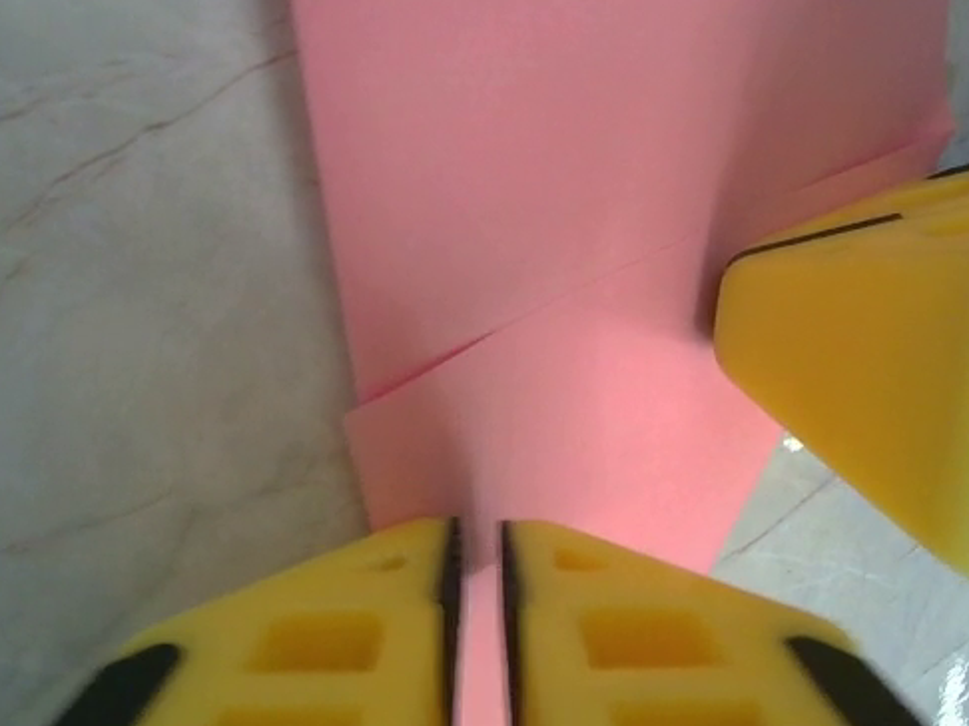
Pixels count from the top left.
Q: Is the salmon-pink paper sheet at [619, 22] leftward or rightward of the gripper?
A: Right.
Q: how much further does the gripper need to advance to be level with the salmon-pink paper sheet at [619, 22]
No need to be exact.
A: Approx. 2 cm.
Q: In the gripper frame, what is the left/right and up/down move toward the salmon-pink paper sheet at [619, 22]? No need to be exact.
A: Right by 2 cm, up by 6 cm.
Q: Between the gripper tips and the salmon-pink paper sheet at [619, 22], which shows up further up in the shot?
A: The salmon-pink paper sheet at [619, 22].
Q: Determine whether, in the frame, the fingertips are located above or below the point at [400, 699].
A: Above.
